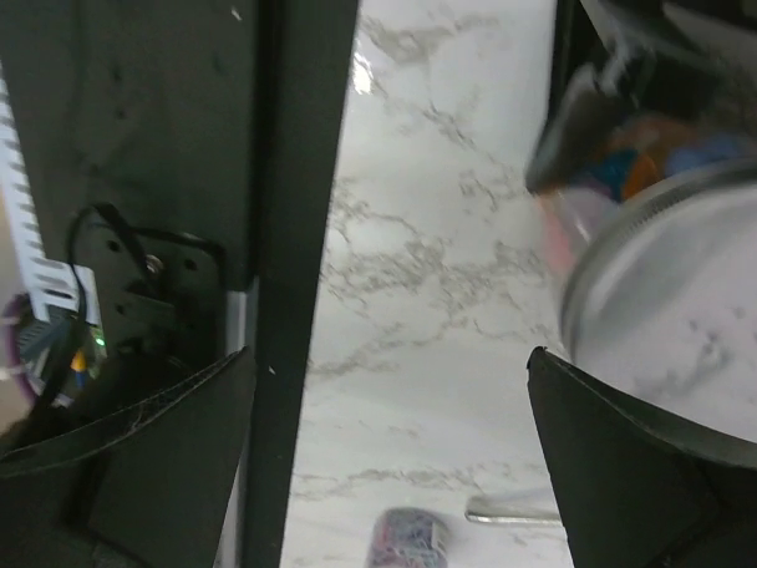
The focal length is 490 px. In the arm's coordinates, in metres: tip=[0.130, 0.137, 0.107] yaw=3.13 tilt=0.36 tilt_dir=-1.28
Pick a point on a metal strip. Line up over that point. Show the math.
Metal strip: at (506, 517)
Where the gripper would land: (414, 239)
Error right in the image ~ 0.066 m
Error up in the image ~ -0.210 m
Image right, in the arm's axes = (cos(yaw), sin(yaw)) = (cos(3.13), sin(3.13)) = (-1.000, 0.012)
Image up, in the arm's axes = (-sin(yaw), cos(yaw)) = (-0.012, -1.000)
Move = error right * image right + error up * image up = 0.066 * (-1.000, 0.012) + (-0.210) * (-0.012, -1.000) = (-0.063, 0.211) m
Goal = tip + move = (0.130, 0.137) + (-0.063, 0.211) = (0.067, 0.348) m
Distance to move = sqrt((-0.063)**2 + 0.211**2) = 0.220 m
Lined up already (within 0.02 m)? 0.220 >= 0.02, so no
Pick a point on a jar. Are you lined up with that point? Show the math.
Jar: at (697, 299)
Where the gripper would land: (414, 239)
Error right in the image ~ 0.082 m
Error up in the image ~ 0.029 m (measured in the arm's xy plane; from this camera angle, the point appears below the landing spot)
Image right, in the arm's axes = (cos(yaw), sin(yaw)) = (cos(3.13), sin(3.13)) = (-1.000, 0.012)
Image up, in the arm's axes = (-sin(yaw), cos(yaw)) = (-0.012, -1.000)
Move = error right * image right + error up * image up = 0.082 * (-1.000, 0.012) + 0.029 * (-0.012, -1.000) = (-0.082, -0.028) m
Goal = tip + move = (0.130, 0.137) + (-0.082, -0.028) = (0.048, 0.109) m
Distance to move = sqrt((-0.082)**2 + (-0.028)**2) = 0.087 m
Lined up (within 0.02 m)? 0.087 >= 0.02, so no
